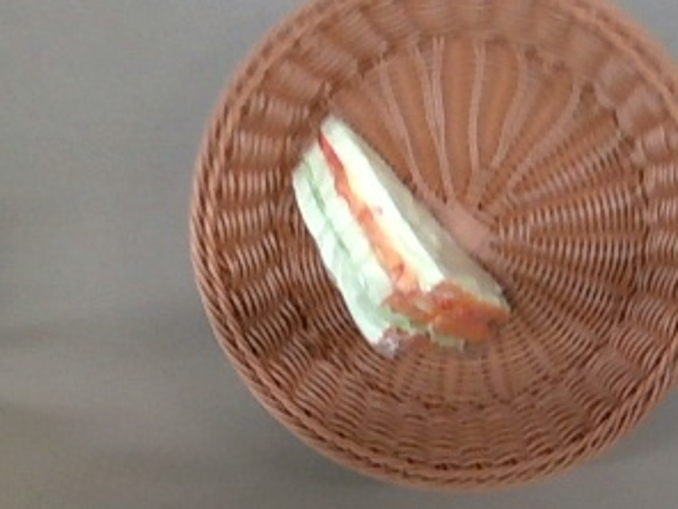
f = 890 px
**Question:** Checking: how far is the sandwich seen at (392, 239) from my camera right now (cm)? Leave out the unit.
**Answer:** 44.1

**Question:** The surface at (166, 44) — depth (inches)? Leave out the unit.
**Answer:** 21.8

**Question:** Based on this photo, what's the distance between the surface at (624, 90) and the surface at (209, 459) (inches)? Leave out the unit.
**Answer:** 13.8

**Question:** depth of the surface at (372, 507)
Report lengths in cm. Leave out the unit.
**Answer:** 58.1

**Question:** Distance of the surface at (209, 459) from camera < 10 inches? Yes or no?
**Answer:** no

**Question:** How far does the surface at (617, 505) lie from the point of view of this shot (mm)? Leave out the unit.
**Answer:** 552

